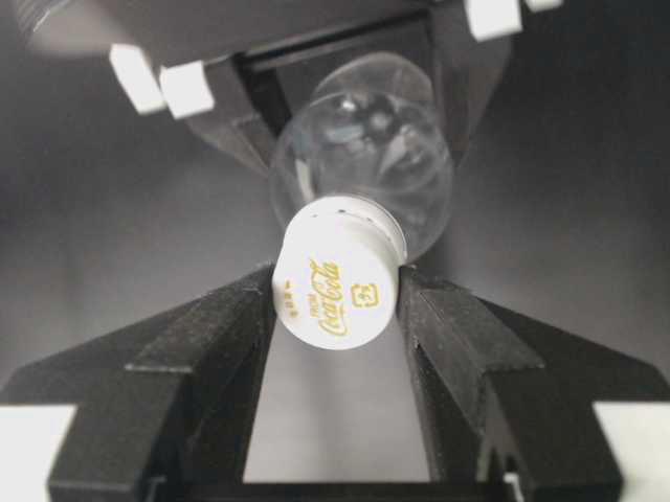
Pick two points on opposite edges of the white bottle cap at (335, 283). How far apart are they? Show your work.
Actual span ≈ 4.0 cm
Edge pixels: (321, 347), (355, 196)
Span in the image = √((355 - 321)² + (347 - 196)²) = 155 px
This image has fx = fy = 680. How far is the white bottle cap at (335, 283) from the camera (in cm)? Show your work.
Depth = focal length · actual span / span in the image = 680 · 4.0 / 155 = 17.5 cm
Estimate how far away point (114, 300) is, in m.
0.42
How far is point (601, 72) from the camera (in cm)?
32.8
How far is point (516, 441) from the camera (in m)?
0.08
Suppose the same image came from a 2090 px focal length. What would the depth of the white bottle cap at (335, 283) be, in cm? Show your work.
Depth = focal length · actual span / span in the image = 2090 · 4.0 / 155 = 53.9 cm
